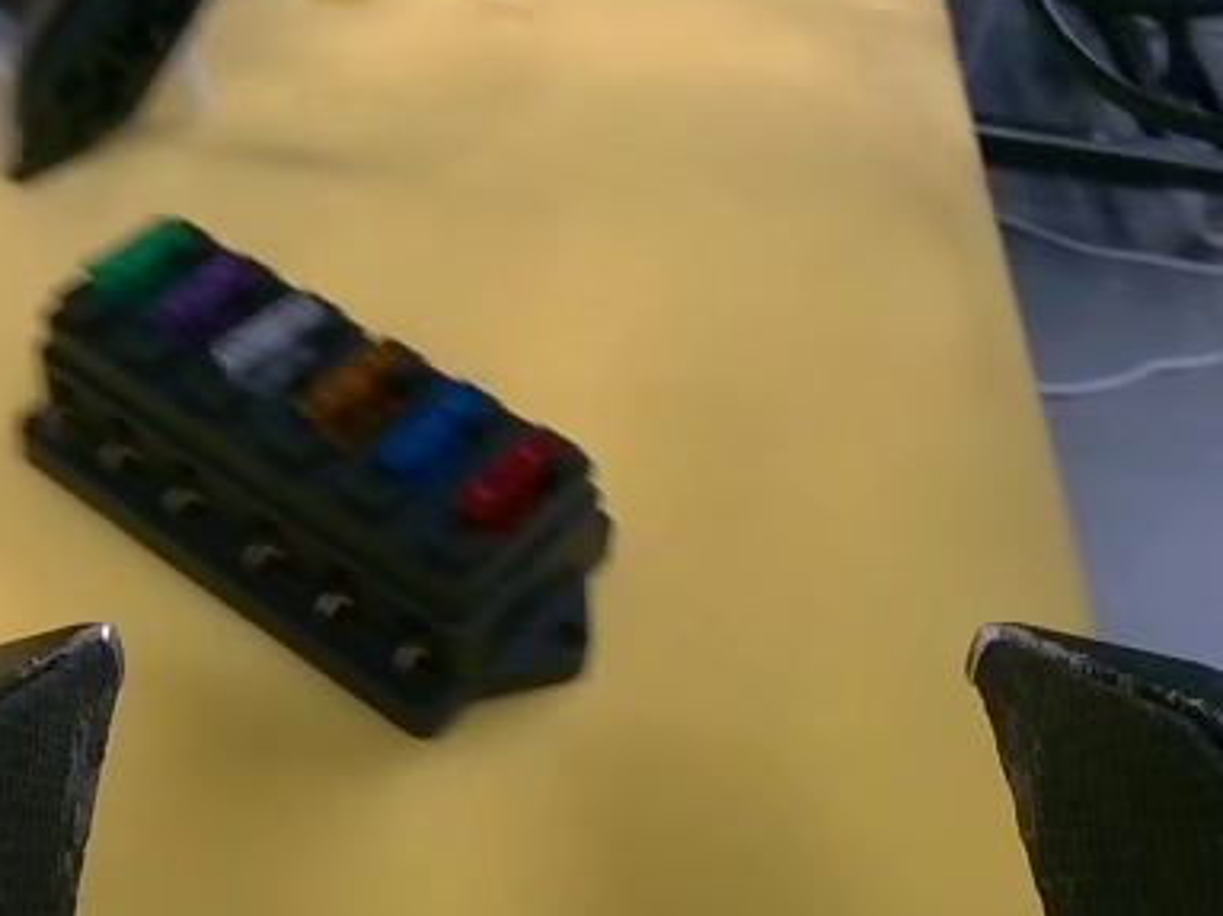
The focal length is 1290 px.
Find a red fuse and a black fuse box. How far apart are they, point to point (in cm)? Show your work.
Red fuse: at (499, 493), depth ≈ 18.8 cm
Black fuse box: at (407, 531), depth ≈ 18.6 cm
Difference across the image ≈ 1.5 cm
Depth difference = 18.8 - 18.6 = 0.2 cm
Distance = √(difference across the image² + depth difference²) = √(1.5² + 0.2²) = 1.5 cm
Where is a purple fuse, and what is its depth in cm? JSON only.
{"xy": [199, 307], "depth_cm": 21.0}
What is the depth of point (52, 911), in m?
0.086
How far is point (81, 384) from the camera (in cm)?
21.3
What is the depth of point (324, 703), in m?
0.209
